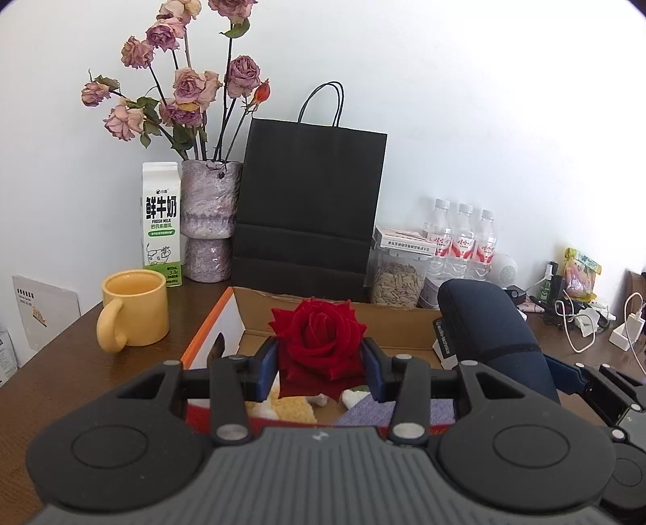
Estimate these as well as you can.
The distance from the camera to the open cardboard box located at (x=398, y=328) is 0.425 m.
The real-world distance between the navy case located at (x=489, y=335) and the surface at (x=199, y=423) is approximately 0.203 m.
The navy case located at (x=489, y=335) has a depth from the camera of 0.158 m.
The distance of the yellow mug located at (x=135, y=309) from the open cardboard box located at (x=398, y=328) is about 0.361 m.
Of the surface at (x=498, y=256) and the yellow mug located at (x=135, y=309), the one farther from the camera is the surface at (x=498, y=256).
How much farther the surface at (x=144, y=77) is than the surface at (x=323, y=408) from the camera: 0.226 m.
